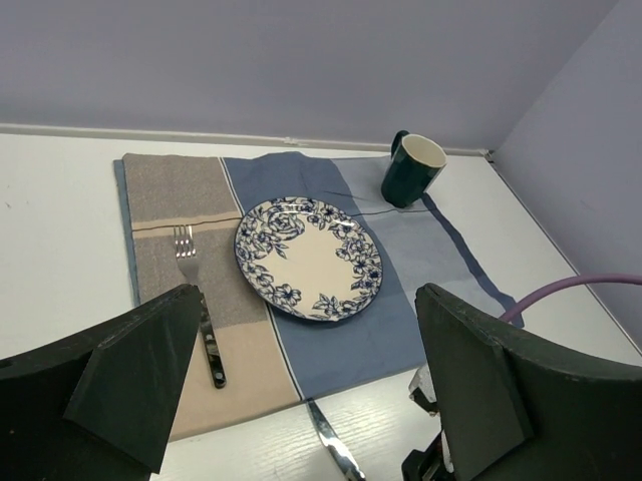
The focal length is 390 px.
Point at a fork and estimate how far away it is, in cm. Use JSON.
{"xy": [184, 239], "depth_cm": 51.4}
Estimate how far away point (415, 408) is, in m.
0.48
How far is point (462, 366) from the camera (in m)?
0.10
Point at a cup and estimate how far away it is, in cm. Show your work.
Pixel: (417, 157)
Endpoints: (393, 205), (426, 138)
Size in the image = √((426 − 393)² + (205 − 138)²) = 75 px
Physical size ≈ 12.6 cm
Depth = focal length × physical size / size in the image = 390 × 12.6 / 75 = 65.5 cm
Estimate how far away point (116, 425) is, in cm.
9.0
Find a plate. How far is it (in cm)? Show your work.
Pixel: (306, 256)
Endpoints: (235, 234), (380, 282)
Size in the image = √((380 − 235)² + (282 − 234)²) = 153 px
Physical size ≈ 21.3 cm
Depth = focal length × physical size / size in the image = 390 × 21.3 / 153 = 54.3 cm
